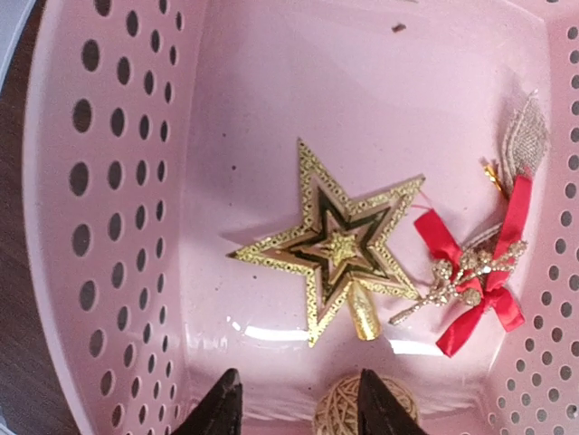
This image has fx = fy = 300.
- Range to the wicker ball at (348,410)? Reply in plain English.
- About 12.1 cm.
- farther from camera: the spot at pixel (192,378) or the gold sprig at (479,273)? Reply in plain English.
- Looks like the spot at pixel (192,378).
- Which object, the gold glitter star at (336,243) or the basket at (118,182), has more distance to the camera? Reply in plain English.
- The gold glitter star, I'd say.
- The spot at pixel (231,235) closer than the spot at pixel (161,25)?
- nope
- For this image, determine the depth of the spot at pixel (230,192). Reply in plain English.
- Looks like 12.7 cm.
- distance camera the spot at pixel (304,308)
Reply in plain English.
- 13.9 cm from the camera.
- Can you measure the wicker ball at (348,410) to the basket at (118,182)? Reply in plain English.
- 13.0 cm or so.
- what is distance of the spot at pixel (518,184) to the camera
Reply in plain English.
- Estimated at 12.2 cm.
